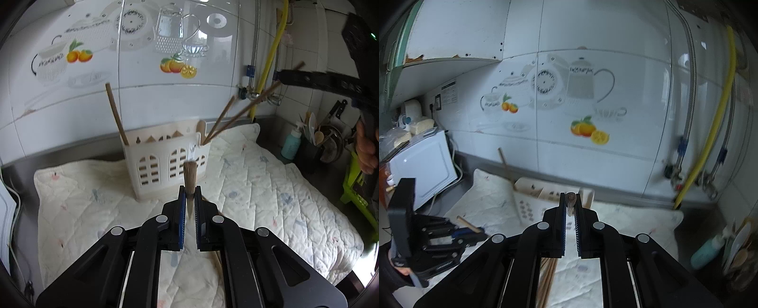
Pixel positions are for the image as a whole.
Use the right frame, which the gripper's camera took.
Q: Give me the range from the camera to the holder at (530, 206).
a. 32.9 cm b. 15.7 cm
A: a. 32.9 cm
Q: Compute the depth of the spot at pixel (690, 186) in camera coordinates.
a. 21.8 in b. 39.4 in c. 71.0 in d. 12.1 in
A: d. 12.1 in
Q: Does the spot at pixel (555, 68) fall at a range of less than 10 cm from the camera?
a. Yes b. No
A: b. No
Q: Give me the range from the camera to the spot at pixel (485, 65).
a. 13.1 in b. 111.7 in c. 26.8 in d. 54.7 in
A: a. 13.1 in
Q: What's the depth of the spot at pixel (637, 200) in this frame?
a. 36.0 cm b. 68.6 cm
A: a. 36.0 cm
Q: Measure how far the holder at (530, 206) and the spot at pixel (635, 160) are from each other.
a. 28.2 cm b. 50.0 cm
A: a. 28.2 cm
